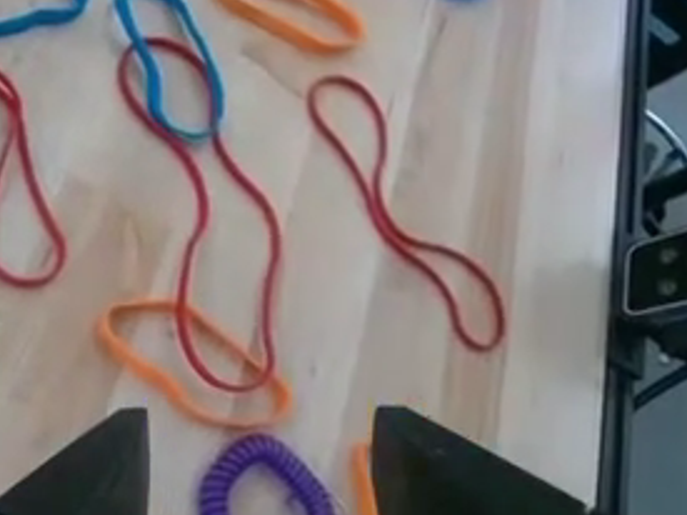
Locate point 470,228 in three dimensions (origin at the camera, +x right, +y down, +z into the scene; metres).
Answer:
(0.057, -0.013, 0.397)

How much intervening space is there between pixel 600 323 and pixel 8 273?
0.296 metres

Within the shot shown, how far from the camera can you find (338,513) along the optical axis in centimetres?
29.9

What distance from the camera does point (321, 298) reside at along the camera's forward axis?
328 millimetres

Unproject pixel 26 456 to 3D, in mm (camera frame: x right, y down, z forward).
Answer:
(-98, 62, 236)

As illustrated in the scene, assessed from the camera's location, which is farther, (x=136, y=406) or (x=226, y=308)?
(x=226, y=308)

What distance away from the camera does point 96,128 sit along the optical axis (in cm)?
29.0

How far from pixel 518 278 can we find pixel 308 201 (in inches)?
4.70

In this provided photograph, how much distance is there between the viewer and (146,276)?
0.928 ft

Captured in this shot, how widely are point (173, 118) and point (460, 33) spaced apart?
19.1 centimetres

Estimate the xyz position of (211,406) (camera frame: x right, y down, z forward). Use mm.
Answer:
(-47, 53, 282)

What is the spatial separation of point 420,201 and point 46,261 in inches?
7.17

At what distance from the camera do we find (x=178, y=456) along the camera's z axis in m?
0.268

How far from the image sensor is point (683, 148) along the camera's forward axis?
6.934 ft

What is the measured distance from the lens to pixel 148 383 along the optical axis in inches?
10.63

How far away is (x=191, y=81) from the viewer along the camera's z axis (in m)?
0.324

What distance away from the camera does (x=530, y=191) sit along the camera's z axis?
0.434 metres

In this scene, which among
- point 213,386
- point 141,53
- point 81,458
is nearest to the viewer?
point 81,458

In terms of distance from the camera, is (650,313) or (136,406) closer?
(136,406)

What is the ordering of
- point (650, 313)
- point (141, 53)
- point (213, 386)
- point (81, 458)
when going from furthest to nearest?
point (650, 313), point (141, 53), point (213, 386), point (81, 458)

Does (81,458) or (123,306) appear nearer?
(81,458)

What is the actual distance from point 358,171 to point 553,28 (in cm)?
19.7
